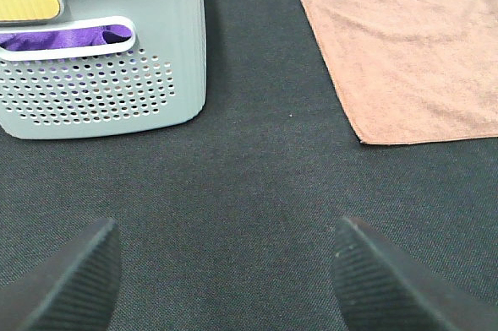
Question: Give the distance from the end effector fingertips to the yellow strip. No need to be exact.
Answer: 293 millimeters

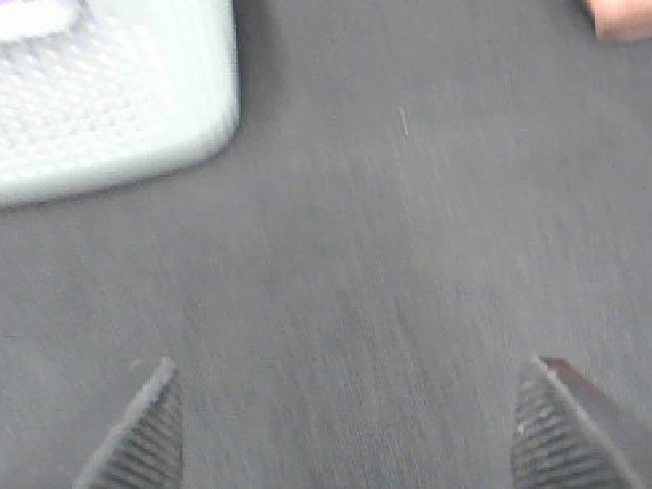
Question: Give the distance from the end effector fingertips to the basket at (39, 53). No need to be exact.
Answer: 303 millimeters

